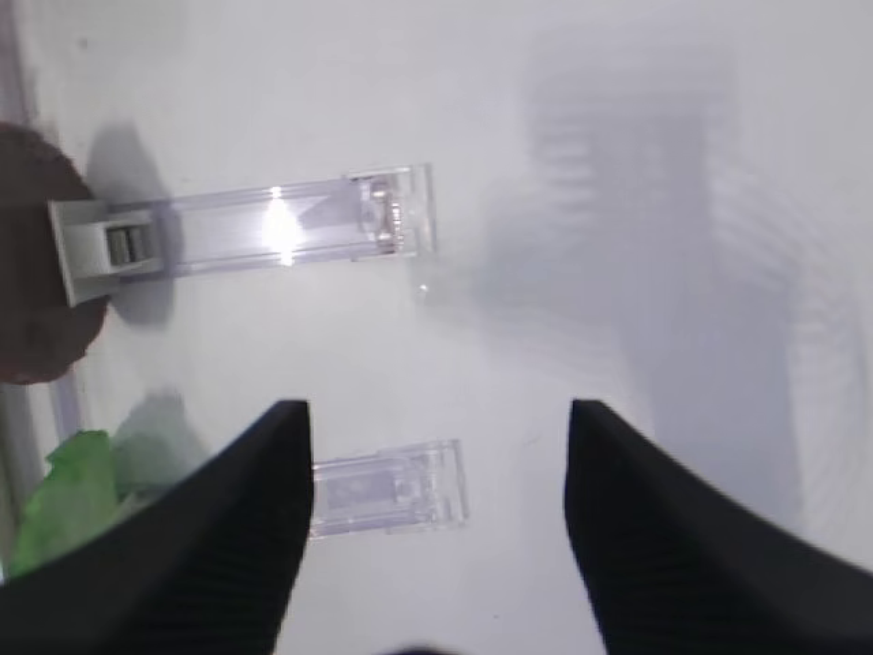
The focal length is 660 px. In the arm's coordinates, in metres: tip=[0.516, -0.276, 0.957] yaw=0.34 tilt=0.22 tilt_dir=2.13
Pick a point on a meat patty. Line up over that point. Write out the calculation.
Meat patty: at (34, 258)
Spot straight below the gripper: (455, 300)
Gap right in the image ≈ -0.144 m
Gap up in the image ≈ 0.024 m
Image right, in the arm's axes = (cos(yaw), sin(yaw)) = (cos(0.34), sin(0.34)) = (0.943, 0.333)
Image up, in the arm's axes = (-sin(yaw), cos(yaw)) = (-0.333, 0.943)
Move = gap right × image right + gap up × image up = -0.144 × (0.943, 0.333) + 0.024 × (-0.333, 0.943) = (-0.144, -0.025) m
New position = tip + move = (0.516, -0.276) + (-0.144, -0.025) = (0.372, -0.301) m
Length of the move = √((-0.144)² + (-0.025)²) = 0.146 m
Lined up before moving (within 0.02 m)? 0.146 ≥ 0.02, so no
